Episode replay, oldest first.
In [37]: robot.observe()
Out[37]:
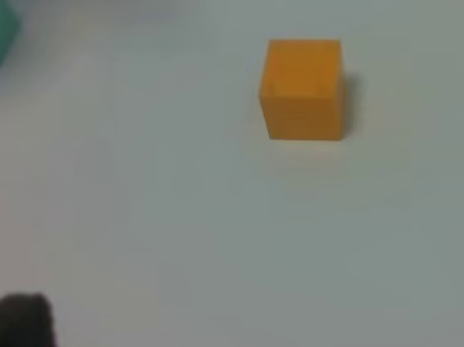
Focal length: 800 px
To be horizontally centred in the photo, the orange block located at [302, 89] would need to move left.
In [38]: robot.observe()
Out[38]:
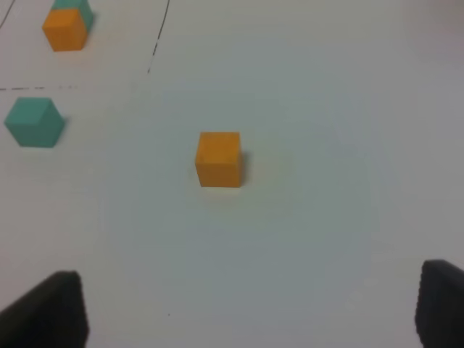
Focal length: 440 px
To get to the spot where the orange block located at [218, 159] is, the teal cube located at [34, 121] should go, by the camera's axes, 199 millimeters to the right, 43 millimeters down and 62 millimeters back.
